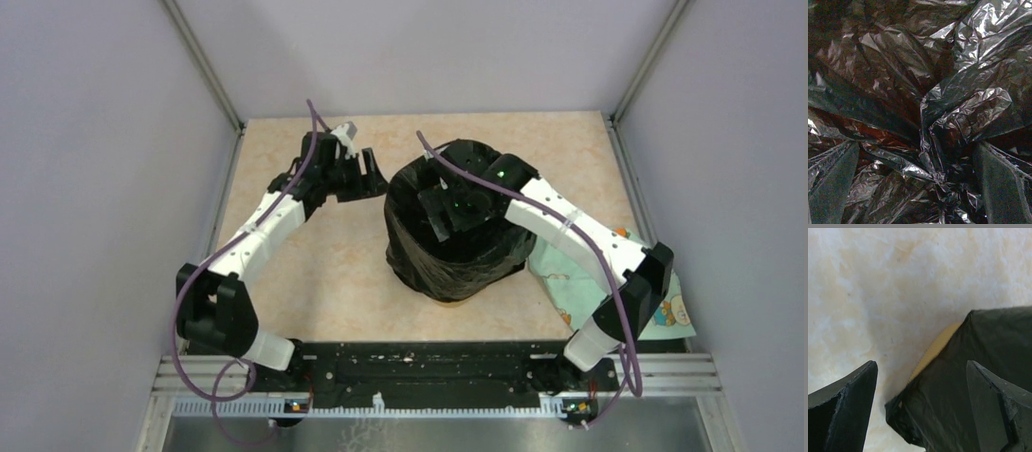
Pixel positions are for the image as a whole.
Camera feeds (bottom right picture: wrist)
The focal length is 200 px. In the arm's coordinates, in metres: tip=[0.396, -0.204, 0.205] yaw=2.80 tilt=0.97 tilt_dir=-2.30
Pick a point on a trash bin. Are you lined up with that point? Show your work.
Trash bin: pixel (938, 348)
Spot straight below the gripper: (863, 352)
Offset right in the image ≈ 0.130 m
Offset up in the image ≈ 0.005 m
Image right, in the arm's axes = (cos(yaw), sin(yaw)) = (cos(2.80), sin(2.80)) = (-0.942, 0.335)
Image up, in the arm's axes = (-sin(yaw), cos(yaw)) = (-0.335, -0.942)
Move = offset right × image right + offset up × image up = 0.130 × (-0.942, 0.335) + 0.005 × (-0.335, -0.942) = (-0.124, 0.039) m
Goal = tip + move = (0.396, -0.204) + (-0.124, 0.039) = (0.272, -0.165) m
Length of the move = √((-0.124)² + 0.039²) = 0.130 m
Lined up (within 0.02 m)? 0.130 ≥ 0.02, so no
